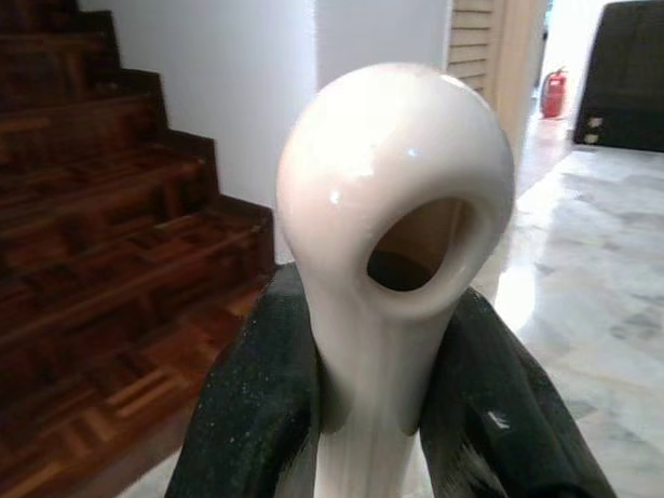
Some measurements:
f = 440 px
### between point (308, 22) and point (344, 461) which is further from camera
point (308, 22)

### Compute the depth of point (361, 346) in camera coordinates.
2.5 inches

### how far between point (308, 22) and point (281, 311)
34.3 inches

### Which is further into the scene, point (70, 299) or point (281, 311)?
point (70, 299)

